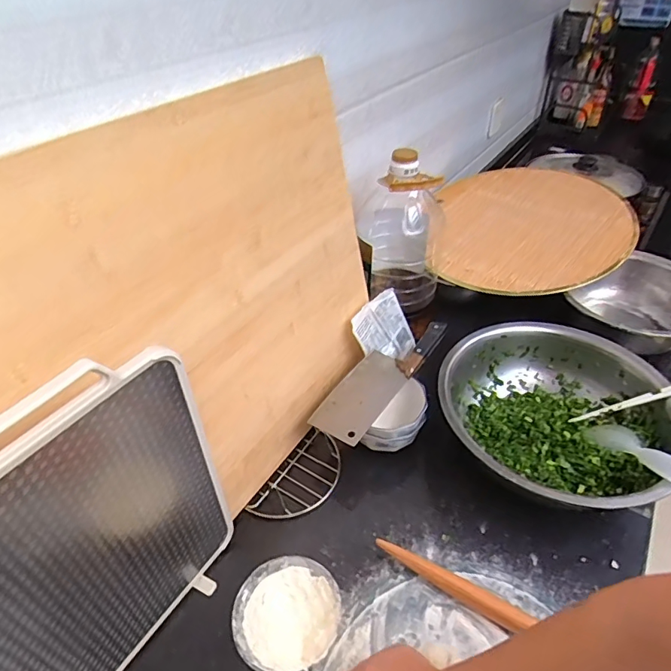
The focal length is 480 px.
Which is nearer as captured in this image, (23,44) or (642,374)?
(23,44)

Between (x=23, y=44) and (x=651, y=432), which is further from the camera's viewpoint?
(x=651, y=432)

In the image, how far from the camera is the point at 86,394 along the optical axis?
0.368 metres

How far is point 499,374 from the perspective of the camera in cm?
84.9

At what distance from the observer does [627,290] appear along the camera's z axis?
1011mm

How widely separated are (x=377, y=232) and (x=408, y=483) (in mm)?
470

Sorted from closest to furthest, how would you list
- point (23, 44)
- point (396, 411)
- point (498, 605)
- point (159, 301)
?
1. point (23, 44)
2. point (159, 301)
3. point (498, 605)
4. point (396, 411)

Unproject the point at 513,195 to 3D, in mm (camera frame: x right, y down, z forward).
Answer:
(423, -334, 1133)

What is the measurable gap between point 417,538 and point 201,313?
1.354 feet

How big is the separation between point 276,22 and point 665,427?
75.3 centimetres

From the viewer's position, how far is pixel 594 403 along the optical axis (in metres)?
0.802

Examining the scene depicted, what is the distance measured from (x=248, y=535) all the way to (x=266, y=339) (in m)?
0.269

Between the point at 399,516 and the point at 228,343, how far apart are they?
344 millimetres

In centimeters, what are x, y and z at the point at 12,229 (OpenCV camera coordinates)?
(-26.0, -8.5, 38.4)

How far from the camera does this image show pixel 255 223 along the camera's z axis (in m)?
0.599

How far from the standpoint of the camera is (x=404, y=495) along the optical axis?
2.310ft

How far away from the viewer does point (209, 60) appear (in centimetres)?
52.2

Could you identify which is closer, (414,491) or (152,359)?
(152,359)

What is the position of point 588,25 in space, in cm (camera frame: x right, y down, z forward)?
(82.1, -100.6, 154.5)

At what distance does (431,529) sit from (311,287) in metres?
0.381

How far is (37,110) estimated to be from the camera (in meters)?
0.394

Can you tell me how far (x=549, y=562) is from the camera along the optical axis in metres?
0.621

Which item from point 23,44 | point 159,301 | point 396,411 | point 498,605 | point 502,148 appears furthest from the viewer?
point 502,148
